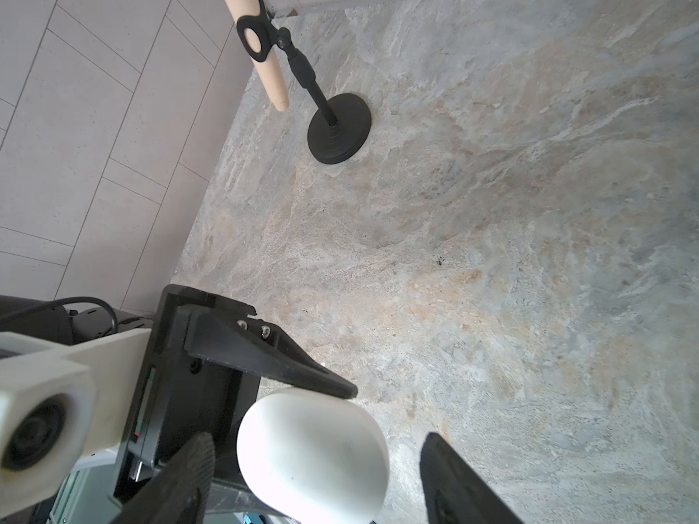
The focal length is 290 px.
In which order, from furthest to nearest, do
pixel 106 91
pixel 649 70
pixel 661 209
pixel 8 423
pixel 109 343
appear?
pixel 106 91
pixel 649 70
pixel 661 209
pixel 109 343
pixel 8 423

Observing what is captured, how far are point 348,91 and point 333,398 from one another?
536mm

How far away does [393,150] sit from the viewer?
47.8 cm

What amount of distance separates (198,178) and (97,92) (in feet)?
0.772

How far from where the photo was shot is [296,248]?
50.8 centimetres

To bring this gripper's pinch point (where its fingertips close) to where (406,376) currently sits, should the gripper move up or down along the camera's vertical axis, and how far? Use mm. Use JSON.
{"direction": "down", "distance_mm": 87}

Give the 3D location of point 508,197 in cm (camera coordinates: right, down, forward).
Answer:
(19.4, -7.3, 40.1)

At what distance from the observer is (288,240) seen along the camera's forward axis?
1.700 ft

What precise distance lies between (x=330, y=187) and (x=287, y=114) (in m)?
0.200

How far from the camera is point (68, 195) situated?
19.24 inches

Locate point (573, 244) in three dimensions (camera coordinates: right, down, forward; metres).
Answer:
(0.246, -0.017, 0.364)

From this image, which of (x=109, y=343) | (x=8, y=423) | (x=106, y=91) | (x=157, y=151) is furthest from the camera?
(x=157, y=151)

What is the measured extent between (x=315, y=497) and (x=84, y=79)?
2.274 ft

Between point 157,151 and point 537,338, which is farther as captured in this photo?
point 157,151

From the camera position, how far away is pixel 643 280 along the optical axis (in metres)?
0.336

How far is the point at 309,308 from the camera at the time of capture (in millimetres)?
471

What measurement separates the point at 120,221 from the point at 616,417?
818 millimetres

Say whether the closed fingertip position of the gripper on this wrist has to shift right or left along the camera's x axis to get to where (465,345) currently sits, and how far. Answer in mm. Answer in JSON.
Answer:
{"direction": "right", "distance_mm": 151}

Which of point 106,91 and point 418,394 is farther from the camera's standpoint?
point 106,91

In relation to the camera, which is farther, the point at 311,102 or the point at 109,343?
the point at 311,102

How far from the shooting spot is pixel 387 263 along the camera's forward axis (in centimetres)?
44.0

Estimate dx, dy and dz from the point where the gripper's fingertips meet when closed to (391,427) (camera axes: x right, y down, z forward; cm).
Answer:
(6.4, 14.8, 29.4)

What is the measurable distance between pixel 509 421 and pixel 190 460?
367 millimetres

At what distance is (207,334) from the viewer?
0.431ft

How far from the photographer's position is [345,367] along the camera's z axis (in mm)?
425

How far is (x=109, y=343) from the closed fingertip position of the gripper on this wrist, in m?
0.097

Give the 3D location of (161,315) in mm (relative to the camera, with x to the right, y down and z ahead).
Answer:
(-95, 25, 136)
